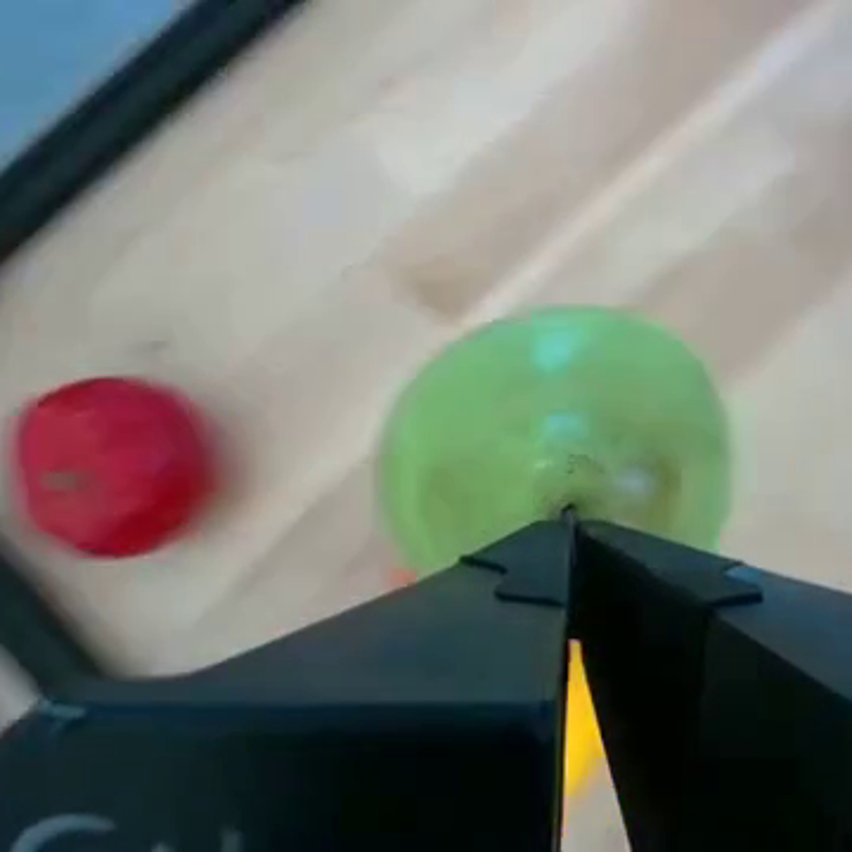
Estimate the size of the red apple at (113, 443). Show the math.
Physical size ≈ 6.1 cm
Edge pixels: (113, 379), (113, 557)
Size in the image = 557 - 379 = 178 px
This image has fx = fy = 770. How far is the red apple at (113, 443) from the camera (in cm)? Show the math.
Depth = focal length × physical size / size in the image = 770 × 6.1 / 178 = 26.4 cm
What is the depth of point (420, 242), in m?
0.31
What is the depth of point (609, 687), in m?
0.09
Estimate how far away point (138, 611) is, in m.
0.30
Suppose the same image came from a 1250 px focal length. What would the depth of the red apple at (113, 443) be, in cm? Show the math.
Depth = focal length × physical size / size in the image = 1250 × 6.1 / 178 = 42.8 cm
